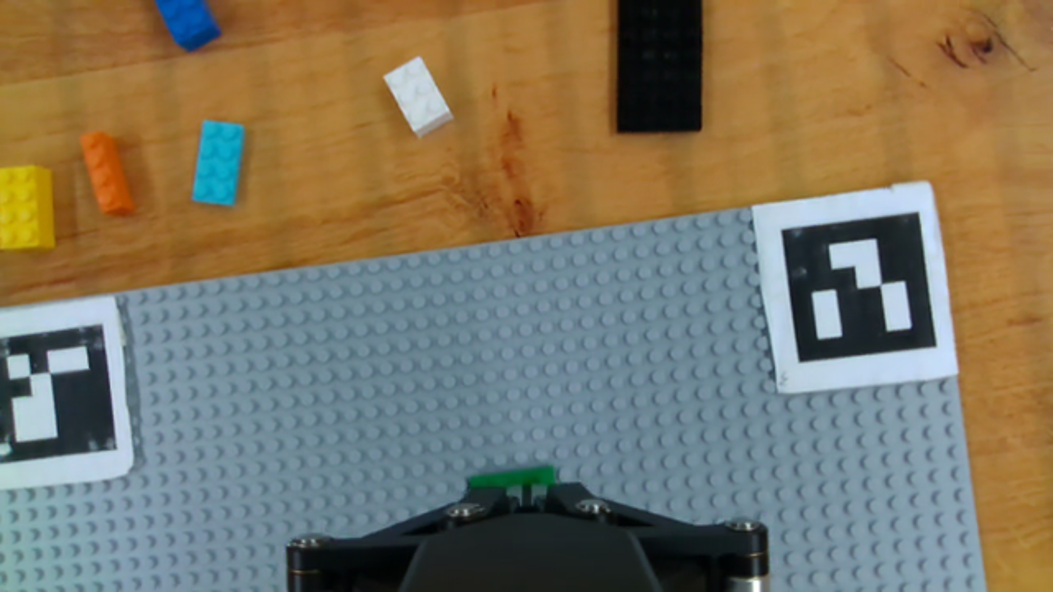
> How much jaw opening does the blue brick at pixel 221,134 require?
17 millimetres
